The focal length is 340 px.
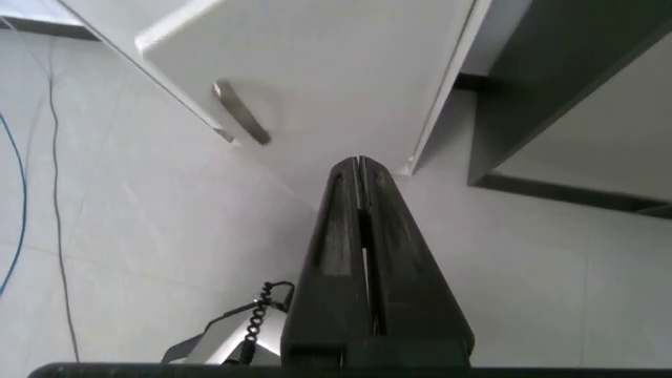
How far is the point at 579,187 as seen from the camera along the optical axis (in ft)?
2.747

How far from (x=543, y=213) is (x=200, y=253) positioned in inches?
41.33

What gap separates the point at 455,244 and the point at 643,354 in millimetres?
549

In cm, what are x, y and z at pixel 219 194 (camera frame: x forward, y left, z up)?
(112.6, 37.5, -2.4)

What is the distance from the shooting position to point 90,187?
1.191m

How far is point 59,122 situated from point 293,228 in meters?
0.945

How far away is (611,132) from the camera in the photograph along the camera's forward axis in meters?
0.550

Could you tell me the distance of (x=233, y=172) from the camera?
1.125m

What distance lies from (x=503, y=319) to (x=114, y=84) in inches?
58.13

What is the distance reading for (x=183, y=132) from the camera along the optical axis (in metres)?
1.160

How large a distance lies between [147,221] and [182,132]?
0.318m

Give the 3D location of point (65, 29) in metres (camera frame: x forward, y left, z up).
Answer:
(1.198, 0.940, 0.550)

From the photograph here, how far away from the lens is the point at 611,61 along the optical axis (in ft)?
1.317

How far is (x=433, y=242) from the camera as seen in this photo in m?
1.018

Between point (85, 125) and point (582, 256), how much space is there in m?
1.648

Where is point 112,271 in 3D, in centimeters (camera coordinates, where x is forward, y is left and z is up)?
(115.1, 74.6, -28.2)

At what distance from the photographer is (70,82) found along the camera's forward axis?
1.246 metres

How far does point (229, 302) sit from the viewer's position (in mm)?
1081
